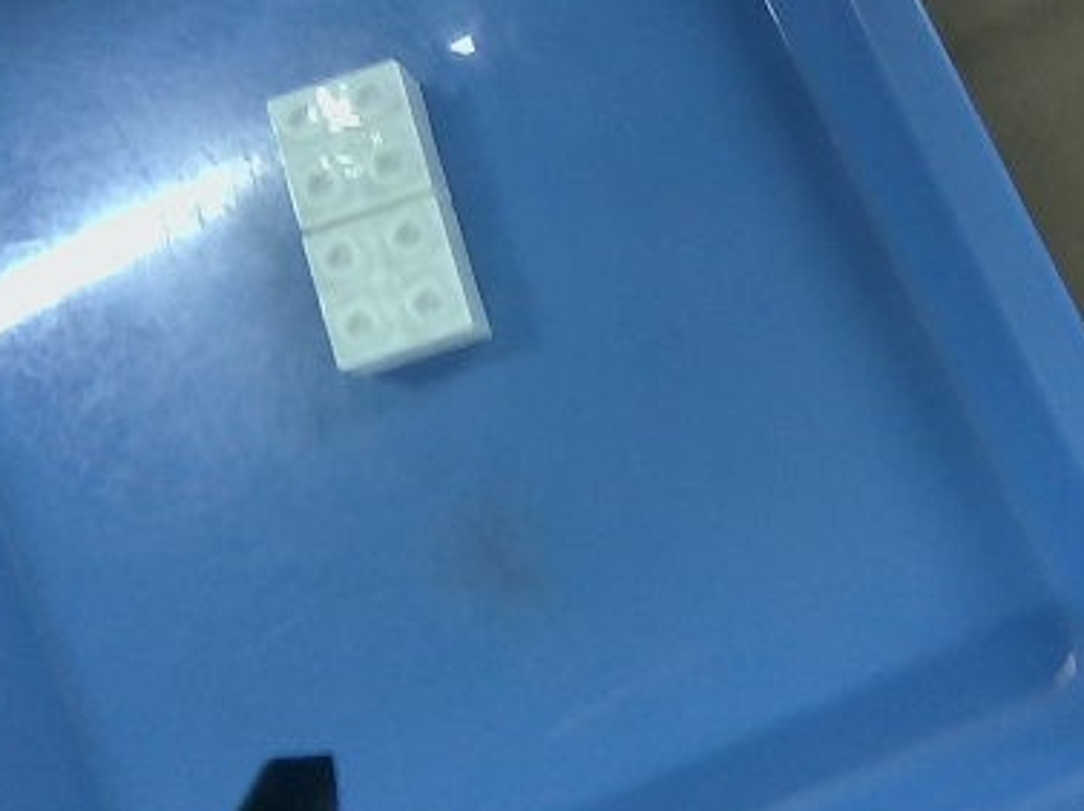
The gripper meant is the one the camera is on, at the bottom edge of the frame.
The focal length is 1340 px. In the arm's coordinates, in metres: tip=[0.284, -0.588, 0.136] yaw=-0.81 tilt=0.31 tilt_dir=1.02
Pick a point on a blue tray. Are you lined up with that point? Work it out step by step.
Blue tray: pixel (734, 616)
Where the gripper would land: (752, 673)
Offset right in the picture: about -0.003 m
Offset up in the picture: about 0.013 m
Picture right, in the arm's axes = (cos(yaw), sin(yaw)) = (cos(-0.81), sin(-0.81)) = (0.689, -0.724)
Picture up, in the arm's axes = (-sin(yaw), cos(yaw)) = (0.724, 0.689)
Move = offset right * picture right + offset up * picture up = -0.003 * (0.689, -0.724) + 0.013 * (0.724, 0.689) = (0.007, 0.011) m
Goal = tip + move = (0.284, -0.588) + (0.007, 0.011) = (0.291, -0.577) m
Distance to move = sqrt(0.007^2 + 0.011^2) = 0.013 m
Lined up (within 0.02 m)? 0.013 < 0.02, so yes
